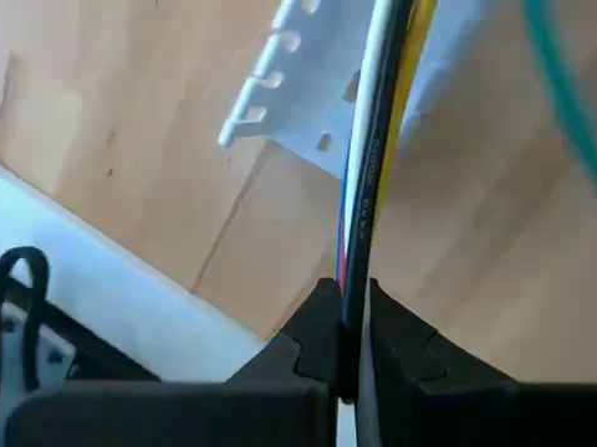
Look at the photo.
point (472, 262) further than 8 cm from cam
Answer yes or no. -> Yes.
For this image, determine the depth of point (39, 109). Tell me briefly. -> Point (39, 109) is at a depth of 19.9 cm.
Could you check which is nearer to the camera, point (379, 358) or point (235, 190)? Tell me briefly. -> Of point (379, 358) and point (235, 190), the one in front from the camera's view is point (379, 358).
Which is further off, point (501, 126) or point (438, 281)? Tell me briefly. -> Between point (501, 126) and point (438, 281), the one lying at greater depth is point (438, 281).
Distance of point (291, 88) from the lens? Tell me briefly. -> Point (291, 88) appears at a camera distance of 16.4 cm.
